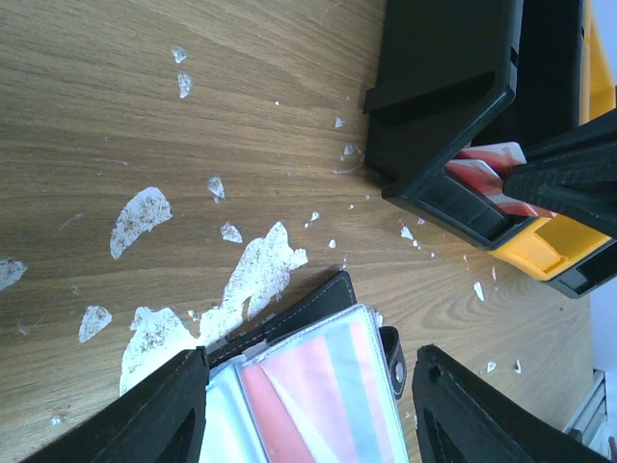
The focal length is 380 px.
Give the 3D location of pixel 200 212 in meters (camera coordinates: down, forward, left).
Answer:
(-0.009, 0.142, 0.040)

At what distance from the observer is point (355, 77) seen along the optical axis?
206 millimetres

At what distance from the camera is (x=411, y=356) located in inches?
9.33

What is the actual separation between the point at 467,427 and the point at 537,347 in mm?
417

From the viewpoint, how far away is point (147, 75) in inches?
5.11

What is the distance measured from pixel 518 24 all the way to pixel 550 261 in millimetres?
220

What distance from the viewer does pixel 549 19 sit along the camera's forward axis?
0.826 feet

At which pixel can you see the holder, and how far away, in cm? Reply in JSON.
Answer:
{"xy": [308, 386], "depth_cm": 15.2}

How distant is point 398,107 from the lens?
19.0 cm

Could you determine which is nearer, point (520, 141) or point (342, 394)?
point (342, 394)

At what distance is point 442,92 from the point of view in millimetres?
170

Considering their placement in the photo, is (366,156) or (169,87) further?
(366,156)

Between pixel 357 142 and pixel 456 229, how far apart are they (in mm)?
76

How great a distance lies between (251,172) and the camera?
0.520 feet

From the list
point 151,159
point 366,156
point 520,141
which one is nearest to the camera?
point 151,159

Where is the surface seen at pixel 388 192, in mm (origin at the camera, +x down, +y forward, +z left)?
(-20, 178, -39)

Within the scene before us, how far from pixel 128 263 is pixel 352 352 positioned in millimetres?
94

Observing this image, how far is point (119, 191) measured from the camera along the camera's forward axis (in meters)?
0.123
